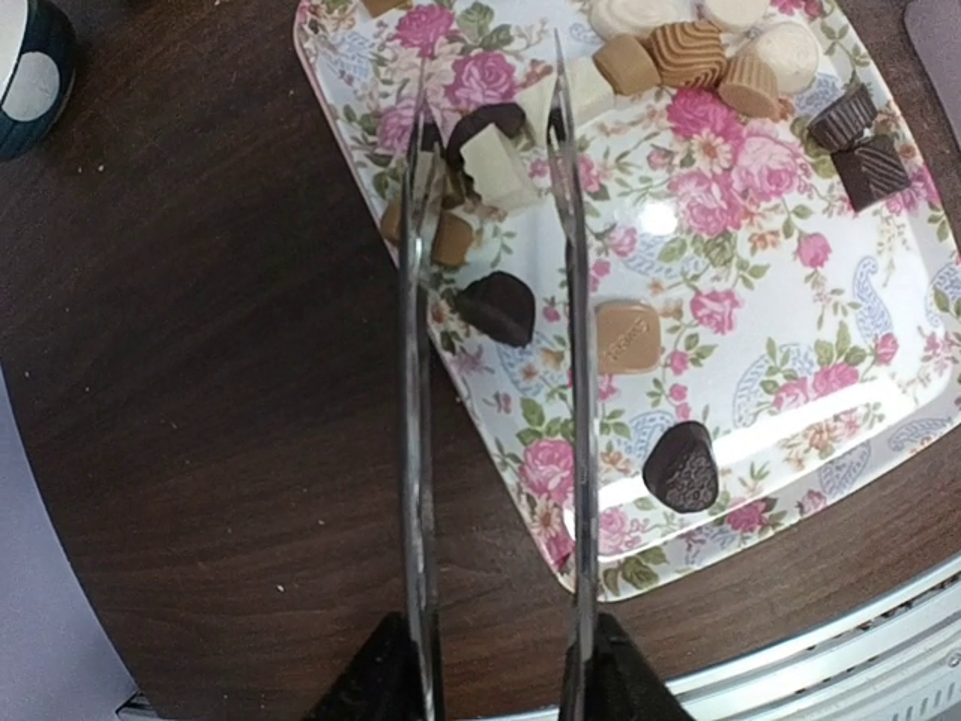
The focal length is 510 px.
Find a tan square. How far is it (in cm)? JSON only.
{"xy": [628, 326], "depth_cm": 17.5}
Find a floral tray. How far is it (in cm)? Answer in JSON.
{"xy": [813, 326], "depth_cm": 17.3}
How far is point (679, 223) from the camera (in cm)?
17.6
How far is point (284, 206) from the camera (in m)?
0.20
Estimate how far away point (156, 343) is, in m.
0.23
